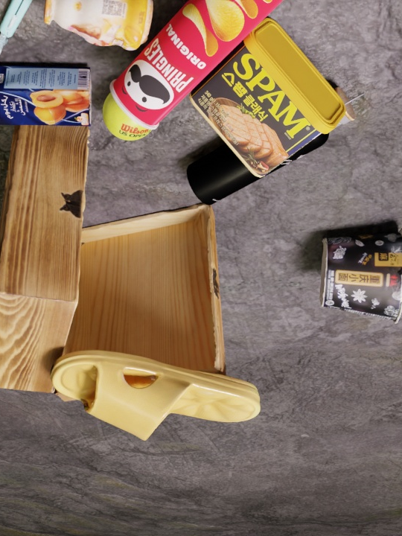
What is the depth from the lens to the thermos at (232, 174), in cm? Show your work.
Edge pixels: (190, 187), (362, 97)
Actual size across the view ≈ 24.0 cm
Size in pixels = √((362 − 190)² + (187 − 97)²) = 194 px
Focal length ≈ 680 px
Distance = focal length × actual size ÷ size in pixels = 680 × 24.0 ÷ 194 = 84.1 cm
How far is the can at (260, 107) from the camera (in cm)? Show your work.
Edge pixels: (244, 39), (329, 132)
Actual size across the view ≈ 14.0 cm
Size in pixels = √((329 − 244)² + (132 − 39)²) = 126 px
Distance = focal length × actual size ÷ size in pixels = 680 × 14.0 ÷ 126 = 75.6 cm
